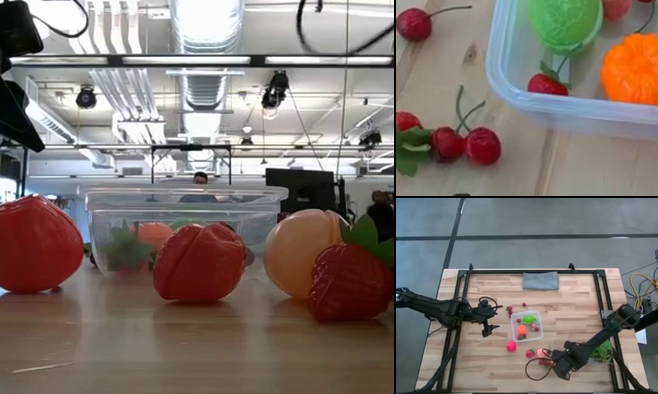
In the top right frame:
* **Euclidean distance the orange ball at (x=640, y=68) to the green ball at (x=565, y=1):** 2.5 inches
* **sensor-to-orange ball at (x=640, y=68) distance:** 9.2 inches
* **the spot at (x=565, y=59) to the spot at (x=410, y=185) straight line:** 5.1 inches
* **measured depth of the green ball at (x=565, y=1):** 9.7 inches
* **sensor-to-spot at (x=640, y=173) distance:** 9.5 inches
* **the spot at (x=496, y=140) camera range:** 9.5 inches
